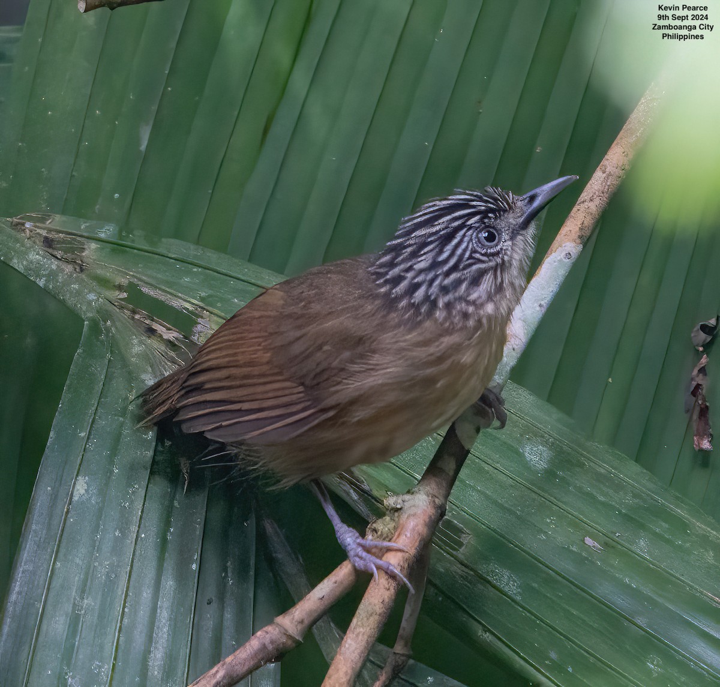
measured depth of the brown tit-babbler near x=362, y=349 = 21.0 centimeters
range the spot at x=54, y=528 to the brown tit-babbler near x=362, y=349 = 7.4 centimeters
foreground pick, the dried leaf fragment near x=699, y=407 vs the spot at x=286, y=570 = the spot at x=286, y=570
camera range to the spot at x=54, y=528 = 21.0 centimeters
estimated depth of the spot at x=371, y=60 = 28.5 centimeters
point-to-point distance the spot at x=503, y=161–the dried leaf fragment near x=699, y=407 = 9.0 centimeters
